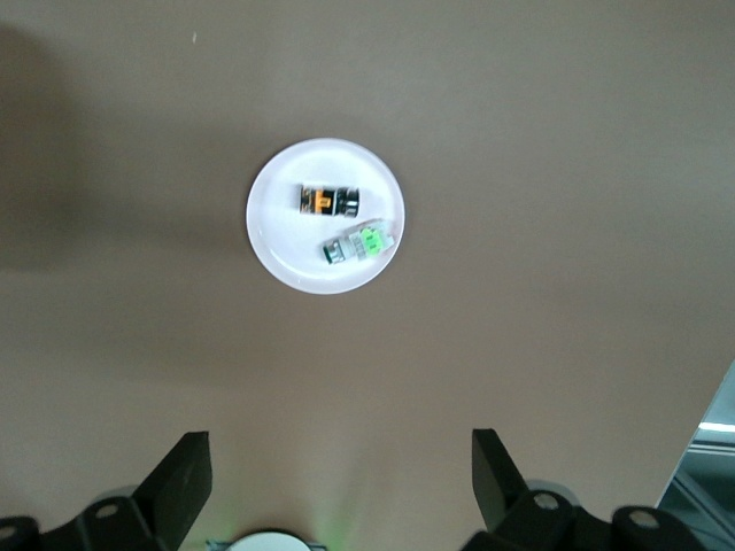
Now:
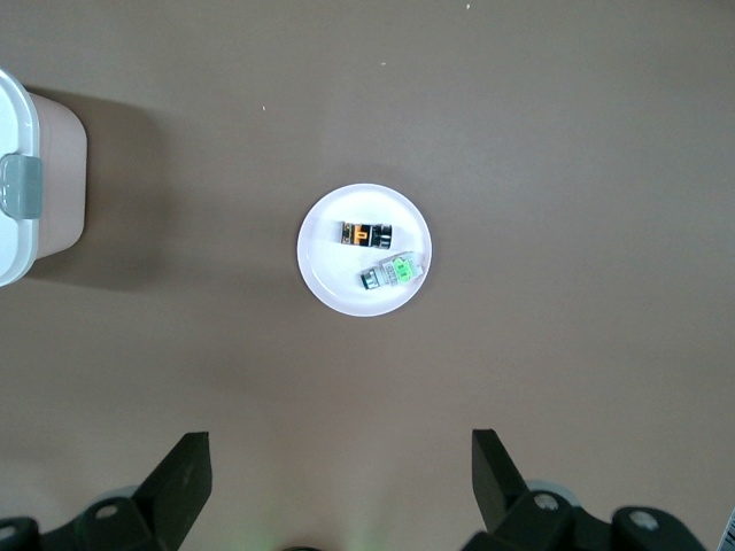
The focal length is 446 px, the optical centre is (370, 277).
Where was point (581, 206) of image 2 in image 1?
[570, 167]
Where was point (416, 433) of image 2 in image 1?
[384, 412]
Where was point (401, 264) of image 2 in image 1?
[370, 235]
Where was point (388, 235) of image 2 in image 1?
[355, 202]
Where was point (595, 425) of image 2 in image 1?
[566, 394]
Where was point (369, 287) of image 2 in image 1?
[332, 261]
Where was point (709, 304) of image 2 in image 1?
[686, 272]
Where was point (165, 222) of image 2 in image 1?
[76, 184]
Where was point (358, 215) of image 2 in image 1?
[320, 177]
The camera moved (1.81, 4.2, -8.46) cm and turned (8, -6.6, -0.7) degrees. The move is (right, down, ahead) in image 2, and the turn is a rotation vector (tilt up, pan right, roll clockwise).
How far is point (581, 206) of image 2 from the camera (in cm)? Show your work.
In image 1: (570, 167)
Lens distortion: small
Without the rotation = (570, 167) rotated by (-8, 6.6, 0.7) degrees = (630, 230)
Shift in x = 630 − 581 = 49 px
Pixels from centre = 630 − 370 = 260 px
Depth = (focal length × move right − pixels from centre × move ahead) / shift = (446 × 1.81 − 260 × (-8.46)) / 49 = (807.26 − (-2199.6)) / 49 = 3006.86 / 49 = 61.4 cm
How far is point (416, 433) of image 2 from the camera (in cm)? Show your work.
In image 1: (384, 412)
Lens distortion: small
Without the rotation = (384, 412) rotated by (-8, 6.6, 0.7) degrees = (436, 486)
Shift in y = 486 − 433 = 53 px
Pixels from centre = 486 − 277 = 209 px
Depth = (focal length × move down − pixels from centre × move ahead) / shift = (446 × 4.2 − 209 × (-8.46)) / 53 = (1873.2 − (-1768.14)) / 53 = 3641.34 / 53 = 68.7 cm
